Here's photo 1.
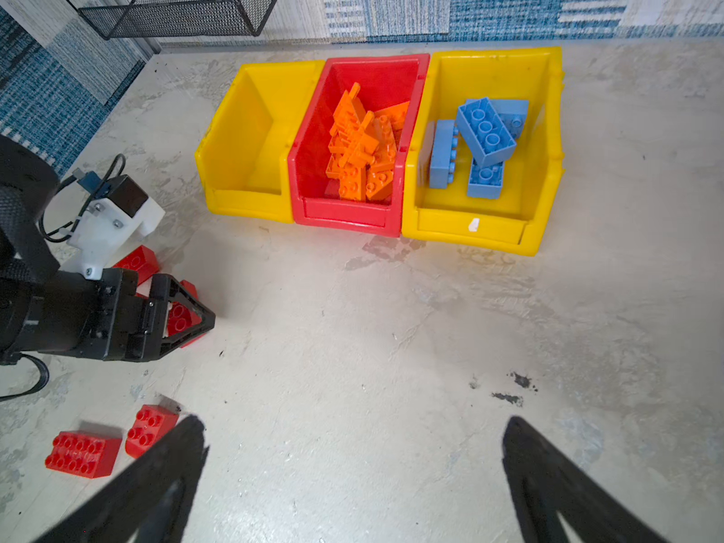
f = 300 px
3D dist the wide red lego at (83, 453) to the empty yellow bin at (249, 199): 29 cm
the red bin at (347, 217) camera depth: 32 cm
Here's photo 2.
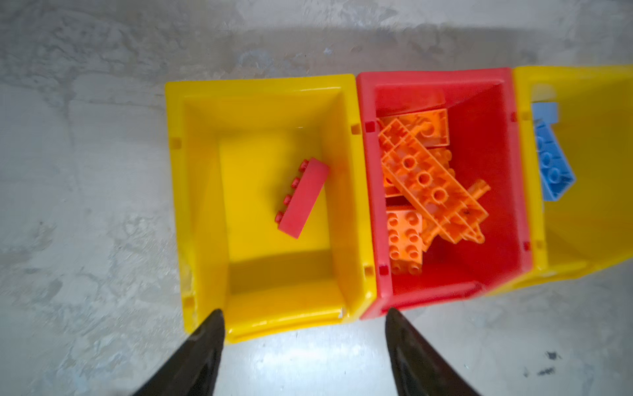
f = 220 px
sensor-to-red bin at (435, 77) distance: 15 cm
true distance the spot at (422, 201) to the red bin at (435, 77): 8 cm
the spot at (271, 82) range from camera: 14 cm
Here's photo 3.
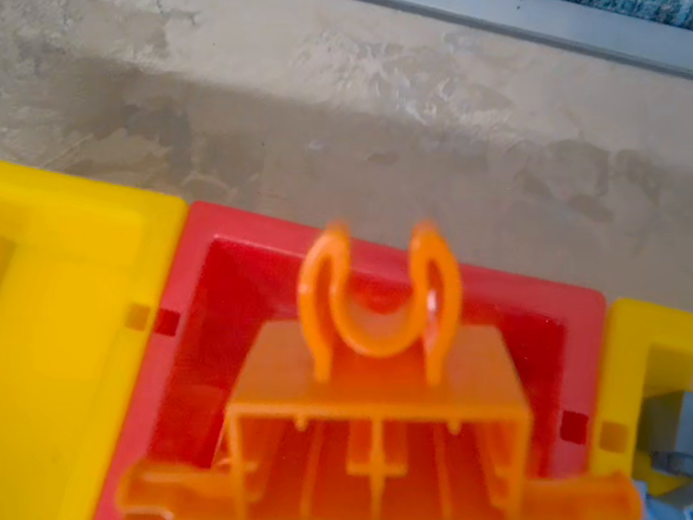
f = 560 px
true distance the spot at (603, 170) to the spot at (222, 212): 16 cm
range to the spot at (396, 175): 25 cm
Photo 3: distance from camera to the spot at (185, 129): 27 cm
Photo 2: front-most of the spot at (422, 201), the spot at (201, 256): The spot at (201, 256)
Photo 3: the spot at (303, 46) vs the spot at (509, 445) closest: The spot at (509, 445)
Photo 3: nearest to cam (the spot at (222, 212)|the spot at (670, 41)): The spot at (222, 212)
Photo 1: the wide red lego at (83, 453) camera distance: 30 cm
